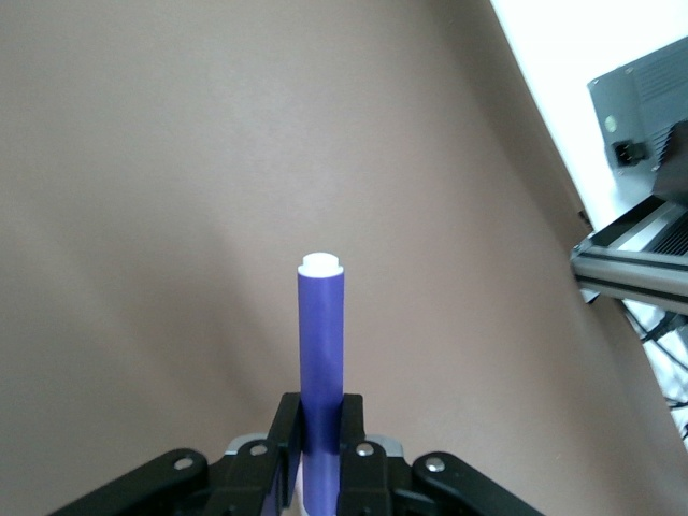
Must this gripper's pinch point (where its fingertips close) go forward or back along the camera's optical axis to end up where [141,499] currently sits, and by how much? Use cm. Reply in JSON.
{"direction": "back", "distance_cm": 6.9}

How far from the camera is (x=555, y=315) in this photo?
48.9 cm

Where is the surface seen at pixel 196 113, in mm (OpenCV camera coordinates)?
(-138, -137, 380)

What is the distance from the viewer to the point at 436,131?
430mm

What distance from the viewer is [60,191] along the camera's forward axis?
36.4 cm

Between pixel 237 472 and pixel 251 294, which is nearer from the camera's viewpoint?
pixel 237 472

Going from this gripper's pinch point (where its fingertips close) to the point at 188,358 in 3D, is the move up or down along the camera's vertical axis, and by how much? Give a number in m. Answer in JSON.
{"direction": "down", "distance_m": 0.031}

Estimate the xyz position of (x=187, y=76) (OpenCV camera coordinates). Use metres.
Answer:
(-0.144, -0.168, 0.374)

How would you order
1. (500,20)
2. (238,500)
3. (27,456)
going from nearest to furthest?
(238,500) → (27,456) → (500,20)

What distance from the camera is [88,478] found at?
40.0cm

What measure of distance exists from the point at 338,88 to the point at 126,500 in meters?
0.384

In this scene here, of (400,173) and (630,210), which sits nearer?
(400,173)

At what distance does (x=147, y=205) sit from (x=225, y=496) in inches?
13.58

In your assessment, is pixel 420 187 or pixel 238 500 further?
pixel 420 187

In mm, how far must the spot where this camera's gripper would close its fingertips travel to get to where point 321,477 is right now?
21

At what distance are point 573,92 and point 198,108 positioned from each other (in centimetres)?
40.3

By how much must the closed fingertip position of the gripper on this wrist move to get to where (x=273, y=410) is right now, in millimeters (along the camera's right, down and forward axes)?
(-66, 91, 266)

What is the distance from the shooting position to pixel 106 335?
38.8 centimetres

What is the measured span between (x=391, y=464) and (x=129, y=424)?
1.232ft

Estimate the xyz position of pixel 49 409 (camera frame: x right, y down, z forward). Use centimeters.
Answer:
(-27.7, 13.7, 38.5)

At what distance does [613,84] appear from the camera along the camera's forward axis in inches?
17.39

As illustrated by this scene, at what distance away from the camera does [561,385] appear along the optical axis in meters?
0.503

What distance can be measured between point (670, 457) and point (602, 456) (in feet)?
0.358

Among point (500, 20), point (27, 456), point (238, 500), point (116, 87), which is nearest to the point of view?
point (238, 500)

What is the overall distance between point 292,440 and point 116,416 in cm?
34.7

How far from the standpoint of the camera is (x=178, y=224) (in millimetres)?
389

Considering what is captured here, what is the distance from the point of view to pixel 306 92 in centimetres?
39.8
